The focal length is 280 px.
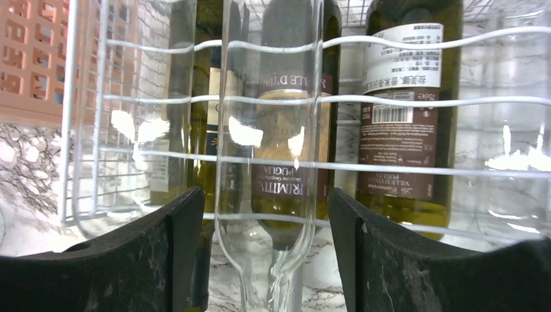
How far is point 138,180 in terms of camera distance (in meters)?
0.20

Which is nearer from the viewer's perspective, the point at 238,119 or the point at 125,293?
the point at 125,293

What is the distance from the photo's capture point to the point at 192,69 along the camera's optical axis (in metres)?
0.22

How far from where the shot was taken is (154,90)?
21.4cm

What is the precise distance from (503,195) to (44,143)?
53.5 centimetres

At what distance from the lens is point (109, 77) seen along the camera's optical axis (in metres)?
0.20

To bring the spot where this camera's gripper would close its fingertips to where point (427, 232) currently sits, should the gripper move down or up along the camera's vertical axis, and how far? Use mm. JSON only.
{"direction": "down", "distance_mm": 35}

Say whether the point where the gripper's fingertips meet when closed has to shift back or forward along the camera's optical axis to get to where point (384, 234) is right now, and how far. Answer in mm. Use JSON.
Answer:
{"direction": "back", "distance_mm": 65}

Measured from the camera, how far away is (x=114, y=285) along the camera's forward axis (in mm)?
66

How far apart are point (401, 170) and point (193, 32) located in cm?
18.5

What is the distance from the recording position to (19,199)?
378 mm

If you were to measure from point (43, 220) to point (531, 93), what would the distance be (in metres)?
0.57

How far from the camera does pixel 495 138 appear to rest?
0.26 m

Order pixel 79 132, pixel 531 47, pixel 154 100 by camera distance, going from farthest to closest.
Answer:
1. pixel 531 47
2. pixel 154 100
3. pixel 79 132

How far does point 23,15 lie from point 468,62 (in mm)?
390

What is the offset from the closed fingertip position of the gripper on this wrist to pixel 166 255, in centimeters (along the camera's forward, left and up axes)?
(-5.3, 3.3, -1.4)

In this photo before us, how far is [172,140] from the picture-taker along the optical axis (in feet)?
0.69

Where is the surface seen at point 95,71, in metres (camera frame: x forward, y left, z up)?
(0.196, 0.128, 0.061)

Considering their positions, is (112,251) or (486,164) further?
(486,164)

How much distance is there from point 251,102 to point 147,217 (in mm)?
114

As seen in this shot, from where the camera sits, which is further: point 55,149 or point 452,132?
point 55,149

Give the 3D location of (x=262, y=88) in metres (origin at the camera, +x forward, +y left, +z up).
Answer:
(0.197, 0.010, 0.048)

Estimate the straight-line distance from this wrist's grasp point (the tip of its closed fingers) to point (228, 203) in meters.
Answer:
0.05

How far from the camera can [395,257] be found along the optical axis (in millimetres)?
66

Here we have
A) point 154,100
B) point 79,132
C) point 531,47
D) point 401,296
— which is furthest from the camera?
point 531,47

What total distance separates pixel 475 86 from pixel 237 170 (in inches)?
9.48

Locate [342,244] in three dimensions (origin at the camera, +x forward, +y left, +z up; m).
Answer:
(0.117, -0.027, -0.036)
